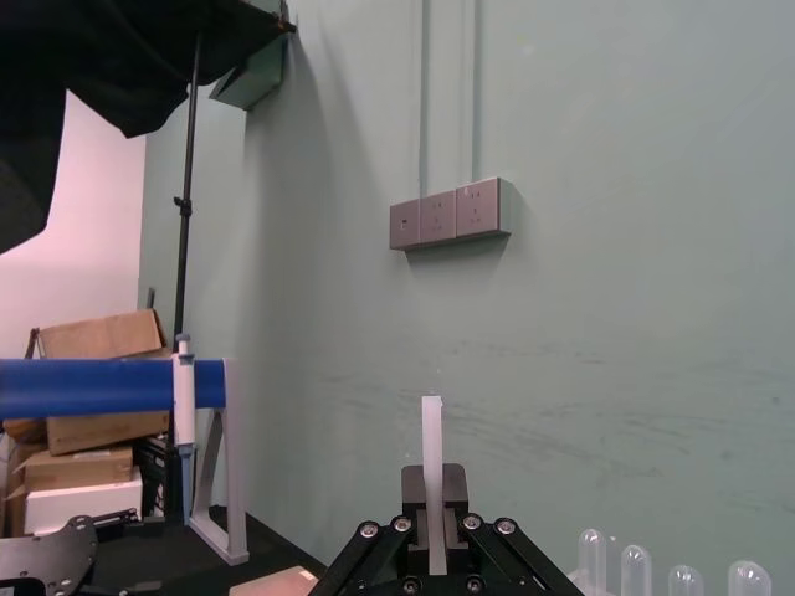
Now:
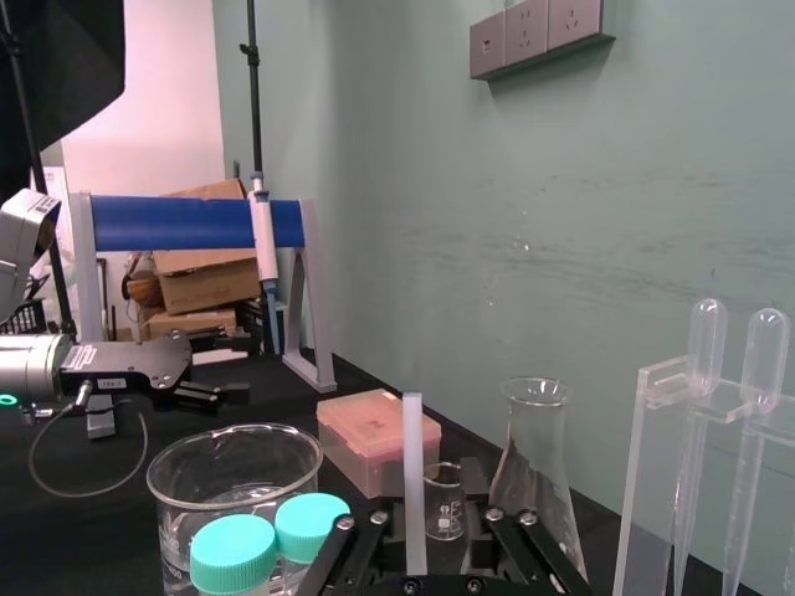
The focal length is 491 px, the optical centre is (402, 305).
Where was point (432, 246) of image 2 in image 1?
[351, 394]
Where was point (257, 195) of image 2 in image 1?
[182, 358]
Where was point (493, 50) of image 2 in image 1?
[410, 228]
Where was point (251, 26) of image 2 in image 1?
[187, 180]
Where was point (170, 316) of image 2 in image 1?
[53, 456]
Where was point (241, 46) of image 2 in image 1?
[175, 199]
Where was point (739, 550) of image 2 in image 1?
out of view
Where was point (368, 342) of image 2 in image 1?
[280, 488]
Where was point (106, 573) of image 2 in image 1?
out of view
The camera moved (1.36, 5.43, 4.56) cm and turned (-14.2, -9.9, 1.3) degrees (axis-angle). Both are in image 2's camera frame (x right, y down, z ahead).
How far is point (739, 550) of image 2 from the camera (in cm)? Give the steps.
Same point in image 1: out of view, so can't triangulate
Depth by eye: about 21.0 cm
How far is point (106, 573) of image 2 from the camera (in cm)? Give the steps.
Same point in image 1: out of view, so can't triangulate
Depth by eye: about 34.7 cm
